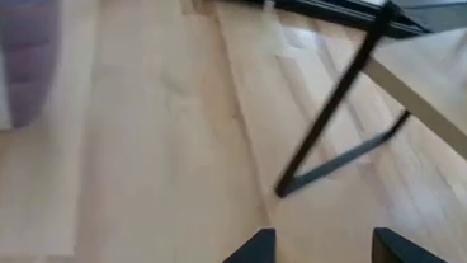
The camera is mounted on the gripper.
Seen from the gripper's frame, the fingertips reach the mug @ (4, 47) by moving 0.177 meters left, 0.041 meters up and 0.152 meters forward.
